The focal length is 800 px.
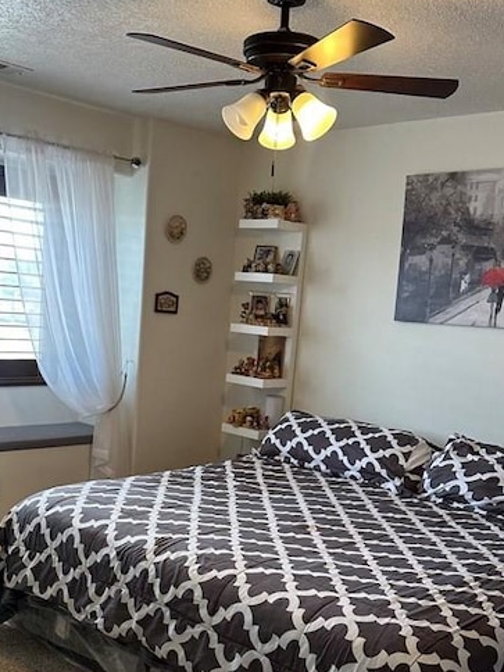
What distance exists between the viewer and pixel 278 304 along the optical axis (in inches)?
195

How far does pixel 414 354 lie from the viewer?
438 centimetres

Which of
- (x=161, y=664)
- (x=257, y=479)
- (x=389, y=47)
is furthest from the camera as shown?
(x=257, y=479)

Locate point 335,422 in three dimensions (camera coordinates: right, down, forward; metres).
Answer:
(0.44, 0.46, 4.24)

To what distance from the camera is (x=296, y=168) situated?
494cm

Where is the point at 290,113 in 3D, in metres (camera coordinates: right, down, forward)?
(0.13, -0.75, 2.78)

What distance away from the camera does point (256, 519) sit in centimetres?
317

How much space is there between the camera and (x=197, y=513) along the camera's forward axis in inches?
125

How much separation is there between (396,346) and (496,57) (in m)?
1.64

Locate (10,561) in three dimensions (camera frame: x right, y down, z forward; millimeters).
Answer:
(-969, 905, 3131)

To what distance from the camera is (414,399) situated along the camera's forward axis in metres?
4.39

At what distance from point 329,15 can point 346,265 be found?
1916 millimetres

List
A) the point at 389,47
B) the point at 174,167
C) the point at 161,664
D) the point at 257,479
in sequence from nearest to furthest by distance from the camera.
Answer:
the point at 161,664 < the point at 389,47 < the point at 257,479 < the point at 174,167

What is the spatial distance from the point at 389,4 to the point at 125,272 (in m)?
2.37

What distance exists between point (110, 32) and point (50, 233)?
4.35ft

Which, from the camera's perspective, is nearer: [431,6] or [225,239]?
[431,6]

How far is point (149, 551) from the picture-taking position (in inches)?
109

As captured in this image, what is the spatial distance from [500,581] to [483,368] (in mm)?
1627

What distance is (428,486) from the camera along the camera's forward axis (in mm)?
3758

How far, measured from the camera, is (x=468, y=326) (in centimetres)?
418

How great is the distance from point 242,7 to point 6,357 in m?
2.56

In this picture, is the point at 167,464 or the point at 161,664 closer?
the point at 161,664
